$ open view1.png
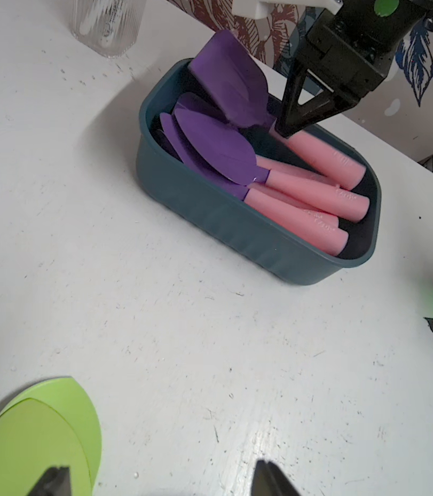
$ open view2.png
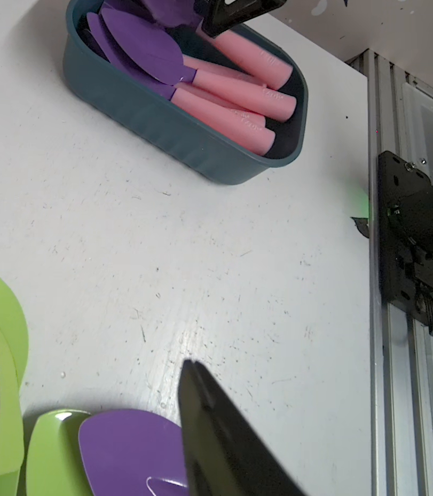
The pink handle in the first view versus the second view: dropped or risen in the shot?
dropped
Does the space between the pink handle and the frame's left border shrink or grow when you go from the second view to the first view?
grow
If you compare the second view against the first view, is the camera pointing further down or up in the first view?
up
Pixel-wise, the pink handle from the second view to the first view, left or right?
right
